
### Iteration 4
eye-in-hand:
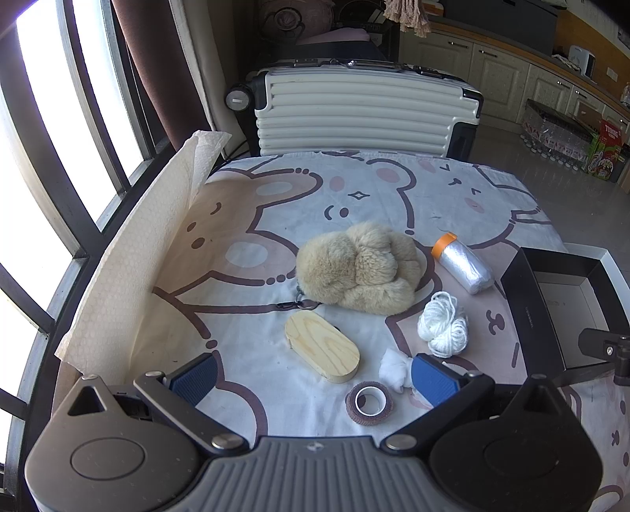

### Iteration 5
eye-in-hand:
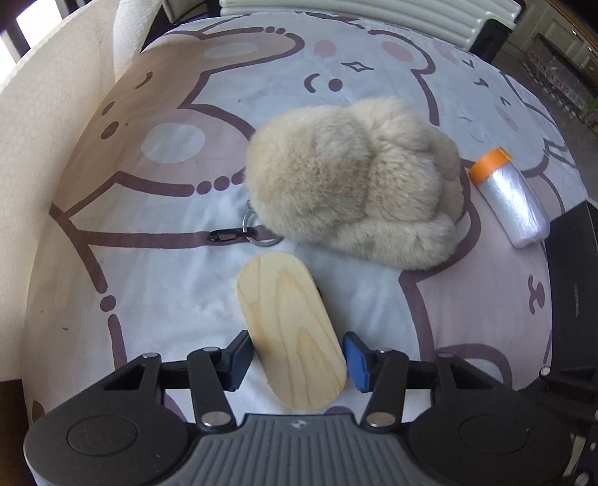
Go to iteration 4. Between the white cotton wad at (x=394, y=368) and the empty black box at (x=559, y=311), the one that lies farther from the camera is the empty black box.
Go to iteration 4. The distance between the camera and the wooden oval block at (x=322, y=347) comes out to thirty centimetres.
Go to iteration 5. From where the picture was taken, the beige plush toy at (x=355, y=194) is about fourteen centimetres away.
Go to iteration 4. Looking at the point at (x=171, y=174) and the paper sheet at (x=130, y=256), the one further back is the point at (x=171, y=174).
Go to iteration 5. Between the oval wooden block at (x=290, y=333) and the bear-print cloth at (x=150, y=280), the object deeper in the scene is the bear-print cloth.
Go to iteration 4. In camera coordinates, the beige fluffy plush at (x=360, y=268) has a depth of thirty-one centimetres.
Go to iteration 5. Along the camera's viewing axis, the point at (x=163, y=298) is seventeen centimetres out.
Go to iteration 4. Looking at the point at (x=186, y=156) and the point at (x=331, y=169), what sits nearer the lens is the point at (x=186, y=156).
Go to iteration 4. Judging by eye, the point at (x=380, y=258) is thirty-one centimetres from the camera.
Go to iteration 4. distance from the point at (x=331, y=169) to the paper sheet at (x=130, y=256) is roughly forty centimetres
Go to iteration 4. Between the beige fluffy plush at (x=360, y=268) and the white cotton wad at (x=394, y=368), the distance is eleven centimetres.
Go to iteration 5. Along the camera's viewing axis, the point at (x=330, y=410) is fifteen centimetres out.
